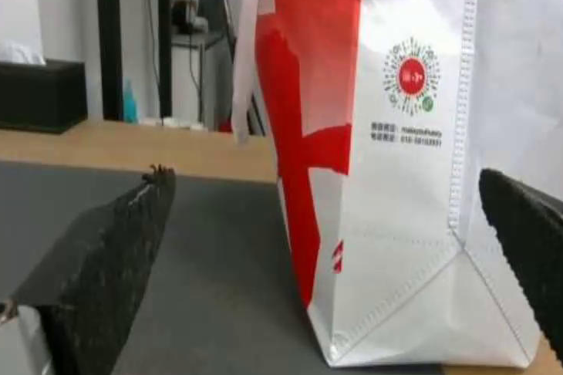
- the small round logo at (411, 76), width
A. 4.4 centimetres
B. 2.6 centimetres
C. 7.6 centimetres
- A.
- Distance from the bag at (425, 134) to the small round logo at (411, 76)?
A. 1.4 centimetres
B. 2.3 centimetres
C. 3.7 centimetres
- C.
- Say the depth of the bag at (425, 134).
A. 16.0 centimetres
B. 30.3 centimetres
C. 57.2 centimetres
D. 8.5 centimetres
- B.
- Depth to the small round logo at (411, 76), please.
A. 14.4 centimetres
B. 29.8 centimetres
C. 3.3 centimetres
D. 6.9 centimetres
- B.
